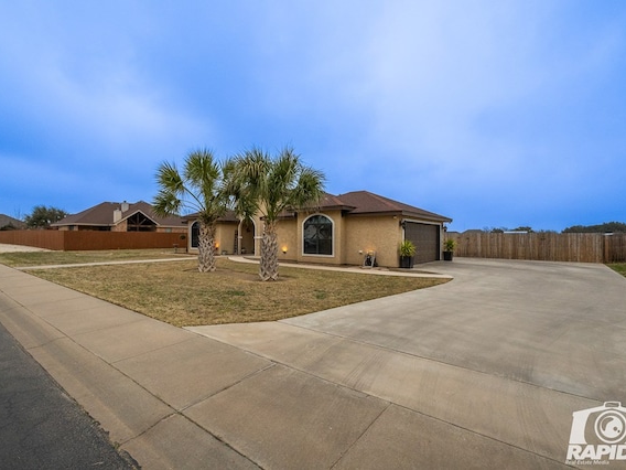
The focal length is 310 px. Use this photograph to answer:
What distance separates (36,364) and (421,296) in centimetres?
779

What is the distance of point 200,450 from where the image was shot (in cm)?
231

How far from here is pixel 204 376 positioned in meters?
3.43

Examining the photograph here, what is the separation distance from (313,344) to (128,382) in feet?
7.64

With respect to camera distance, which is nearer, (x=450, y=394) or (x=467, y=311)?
(x=450, y=394)

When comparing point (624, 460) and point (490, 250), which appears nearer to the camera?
point (624, 460)

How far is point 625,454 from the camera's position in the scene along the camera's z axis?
2359 mm

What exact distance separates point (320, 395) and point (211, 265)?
10760 millimetres

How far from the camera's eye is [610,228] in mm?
38133

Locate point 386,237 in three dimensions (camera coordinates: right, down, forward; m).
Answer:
(3.70, 0.13, 15.56)

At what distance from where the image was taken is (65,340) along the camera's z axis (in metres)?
4.65

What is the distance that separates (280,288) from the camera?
9.31m

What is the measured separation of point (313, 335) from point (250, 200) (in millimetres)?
7428

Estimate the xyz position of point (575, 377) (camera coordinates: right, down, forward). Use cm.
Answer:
(302, 164, 359)

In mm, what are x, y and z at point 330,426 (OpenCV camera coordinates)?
(142, 1606, 2573)

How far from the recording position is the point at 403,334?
4946 millimetres

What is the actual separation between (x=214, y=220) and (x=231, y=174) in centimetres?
220

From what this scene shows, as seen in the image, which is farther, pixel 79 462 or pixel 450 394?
pixel 450 394

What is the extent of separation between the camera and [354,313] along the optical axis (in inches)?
247

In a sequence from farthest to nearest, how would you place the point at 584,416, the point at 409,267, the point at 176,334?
the point at 409,267
the point at 176,334
the point at 584,416

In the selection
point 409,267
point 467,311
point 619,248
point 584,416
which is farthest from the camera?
point 619,248

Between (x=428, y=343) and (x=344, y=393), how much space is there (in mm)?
2010

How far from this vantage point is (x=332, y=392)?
3.14 m
